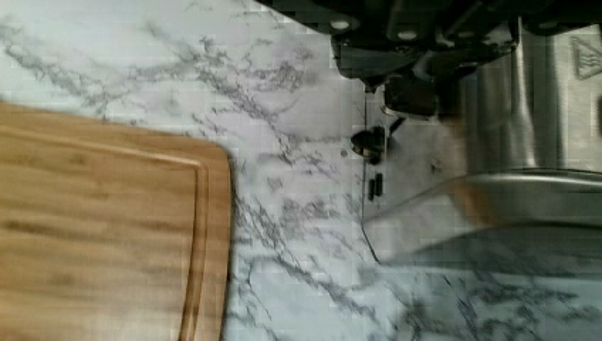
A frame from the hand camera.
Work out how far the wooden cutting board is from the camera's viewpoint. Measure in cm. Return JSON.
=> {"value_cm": 30.1}
